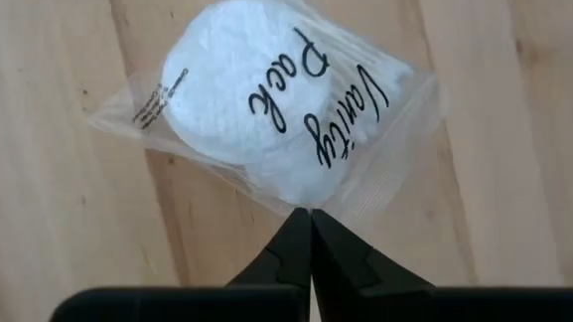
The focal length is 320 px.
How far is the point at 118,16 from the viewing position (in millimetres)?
135

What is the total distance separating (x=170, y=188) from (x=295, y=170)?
54 mm

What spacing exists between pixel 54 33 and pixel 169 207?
86mm

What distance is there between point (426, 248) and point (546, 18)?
0.434 feet

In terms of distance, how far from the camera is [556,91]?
6.53 inches

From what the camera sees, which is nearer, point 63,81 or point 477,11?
point 63,81

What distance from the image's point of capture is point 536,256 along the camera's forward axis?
0.16m

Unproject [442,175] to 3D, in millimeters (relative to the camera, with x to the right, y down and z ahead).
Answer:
(75, 7, 155)

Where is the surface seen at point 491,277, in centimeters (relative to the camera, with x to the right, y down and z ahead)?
(10.1, 5.8, 15.7)

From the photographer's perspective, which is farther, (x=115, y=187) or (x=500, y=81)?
(x=500, y=81)

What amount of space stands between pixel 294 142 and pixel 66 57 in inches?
3.98

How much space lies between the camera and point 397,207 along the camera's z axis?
151 millimetres

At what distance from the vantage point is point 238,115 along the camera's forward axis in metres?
0.12

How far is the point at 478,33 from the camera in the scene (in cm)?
16.0

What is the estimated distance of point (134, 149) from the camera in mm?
134

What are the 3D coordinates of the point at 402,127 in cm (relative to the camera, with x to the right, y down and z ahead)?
(5.5, -1.6, 15.3)

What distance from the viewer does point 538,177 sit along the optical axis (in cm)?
16.3

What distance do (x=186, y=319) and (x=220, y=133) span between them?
8.8cm

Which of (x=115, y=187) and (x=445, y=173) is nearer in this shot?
(x=115, y=187)

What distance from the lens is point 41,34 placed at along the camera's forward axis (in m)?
0.13

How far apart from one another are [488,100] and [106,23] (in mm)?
179
